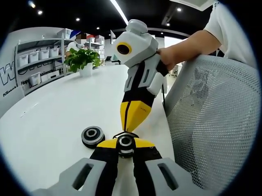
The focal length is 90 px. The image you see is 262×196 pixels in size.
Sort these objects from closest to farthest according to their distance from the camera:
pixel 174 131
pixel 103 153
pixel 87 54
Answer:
1. pixel 103 153
2. pixel 174 131
3. pixel 87 54

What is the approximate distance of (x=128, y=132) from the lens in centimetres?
13.8

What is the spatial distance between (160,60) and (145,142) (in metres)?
0.127

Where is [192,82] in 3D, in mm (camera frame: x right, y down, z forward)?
(165, -48, 178)

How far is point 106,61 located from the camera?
1.887 m

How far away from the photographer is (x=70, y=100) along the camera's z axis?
0.287m

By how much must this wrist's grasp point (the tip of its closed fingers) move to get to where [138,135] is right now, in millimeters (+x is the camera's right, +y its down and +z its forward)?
(13, 10, 41)

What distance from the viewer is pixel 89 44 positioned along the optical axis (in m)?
2.683

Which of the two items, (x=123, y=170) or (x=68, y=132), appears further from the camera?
(x=68, y=132)

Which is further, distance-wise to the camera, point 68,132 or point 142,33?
point 68,132

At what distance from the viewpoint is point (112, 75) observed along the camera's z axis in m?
0.693

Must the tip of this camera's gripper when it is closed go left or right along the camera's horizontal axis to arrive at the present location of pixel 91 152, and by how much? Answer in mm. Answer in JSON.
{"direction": "left", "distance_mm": 70}

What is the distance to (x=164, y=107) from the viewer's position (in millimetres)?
261

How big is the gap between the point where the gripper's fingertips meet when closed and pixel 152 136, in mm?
56

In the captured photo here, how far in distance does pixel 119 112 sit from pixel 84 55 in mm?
667

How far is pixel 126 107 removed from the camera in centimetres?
13.6

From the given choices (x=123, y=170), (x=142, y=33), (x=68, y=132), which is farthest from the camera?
(x=68, y=132)

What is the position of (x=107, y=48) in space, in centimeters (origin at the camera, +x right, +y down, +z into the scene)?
(-142.7, -338.1, 477.9)

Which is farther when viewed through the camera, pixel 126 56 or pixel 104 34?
pixel 104 34

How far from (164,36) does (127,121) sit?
634.1 cm

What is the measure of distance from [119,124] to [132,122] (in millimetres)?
73

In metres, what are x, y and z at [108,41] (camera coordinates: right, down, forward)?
(-1.414, -3.898, 4.592)

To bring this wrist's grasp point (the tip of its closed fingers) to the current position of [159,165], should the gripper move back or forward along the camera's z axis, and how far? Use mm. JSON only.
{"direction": "back", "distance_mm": 63}

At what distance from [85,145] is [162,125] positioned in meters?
0.161

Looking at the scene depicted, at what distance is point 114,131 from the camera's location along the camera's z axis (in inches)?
6.48

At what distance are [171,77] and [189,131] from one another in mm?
4784

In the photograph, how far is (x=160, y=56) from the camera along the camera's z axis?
126 mm
